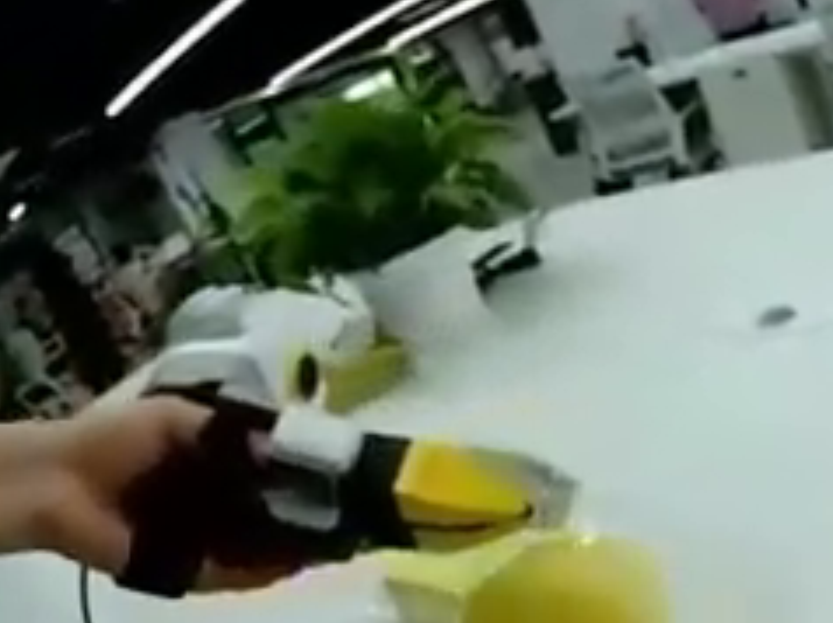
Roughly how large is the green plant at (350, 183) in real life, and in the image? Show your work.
Actual size ≈ 35.8 cm
Endpoints: (236, 227), (505, 126)
Size in the image = √((505 - 236)² + (227 - 126)²) = 287 px
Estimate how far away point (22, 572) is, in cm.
87.9
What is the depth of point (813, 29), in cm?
256.2
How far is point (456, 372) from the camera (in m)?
0.824
